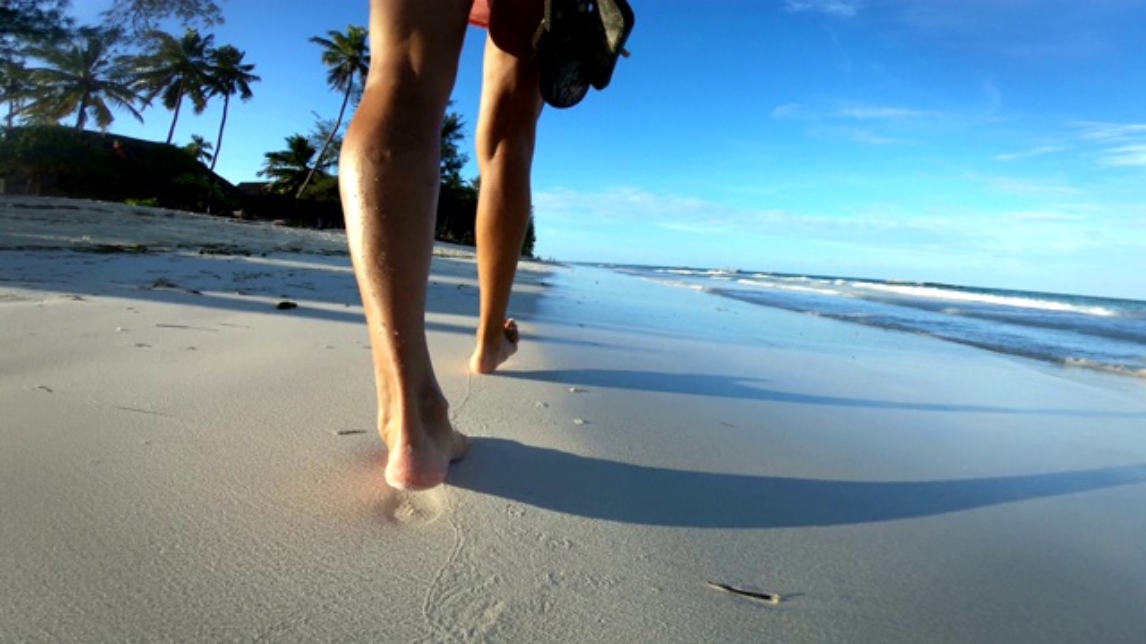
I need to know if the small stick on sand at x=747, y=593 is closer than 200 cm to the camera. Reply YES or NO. YES
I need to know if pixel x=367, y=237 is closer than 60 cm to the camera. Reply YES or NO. NO
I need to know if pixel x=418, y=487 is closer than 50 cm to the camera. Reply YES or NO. NO
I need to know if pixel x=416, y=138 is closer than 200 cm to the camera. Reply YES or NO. YES
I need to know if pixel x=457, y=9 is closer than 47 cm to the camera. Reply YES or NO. NO
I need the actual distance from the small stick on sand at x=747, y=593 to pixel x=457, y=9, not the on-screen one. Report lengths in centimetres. About 90.6 cm, straight-line.
